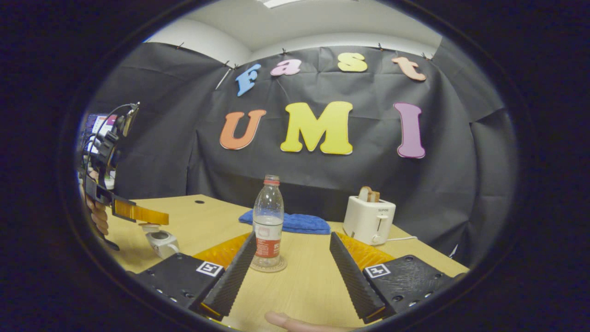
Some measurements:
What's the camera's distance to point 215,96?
Around 117.6 cm.
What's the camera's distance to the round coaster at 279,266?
Around 26.1 cm.
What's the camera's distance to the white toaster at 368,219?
Around 38.5 cm.
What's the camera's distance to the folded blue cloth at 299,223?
Around 52.9 cm.
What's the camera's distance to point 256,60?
Around 109.2 cm.
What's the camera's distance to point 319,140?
Around 70.5 cm.
